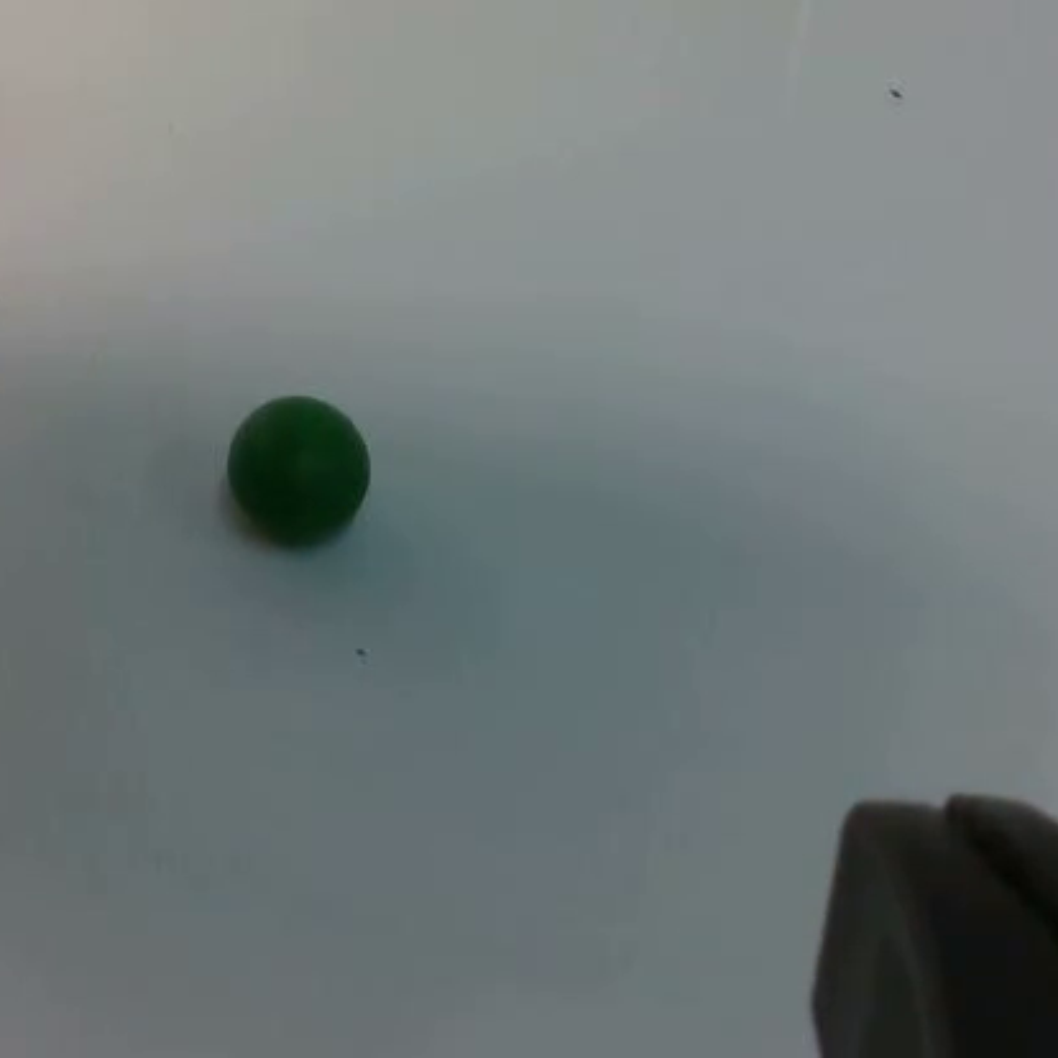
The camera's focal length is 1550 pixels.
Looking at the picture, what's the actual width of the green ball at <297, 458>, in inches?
1.8 inches
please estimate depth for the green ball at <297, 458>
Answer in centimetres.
47.3 centimetres
